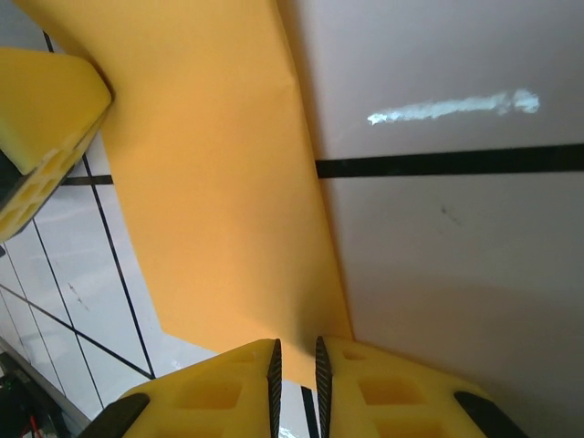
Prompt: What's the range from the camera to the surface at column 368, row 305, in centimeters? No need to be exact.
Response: approximately 8 cm

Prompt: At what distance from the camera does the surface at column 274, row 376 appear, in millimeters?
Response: approximately 81 mm

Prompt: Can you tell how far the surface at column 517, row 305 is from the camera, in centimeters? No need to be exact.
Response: approximately 6 cm

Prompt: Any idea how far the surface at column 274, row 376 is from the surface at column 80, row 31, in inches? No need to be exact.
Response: approximately 5 in

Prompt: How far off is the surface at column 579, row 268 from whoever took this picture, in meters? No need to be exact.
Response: approximately 0.05 m

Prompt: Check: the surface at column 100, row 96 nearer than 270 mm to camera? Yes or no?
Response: yes

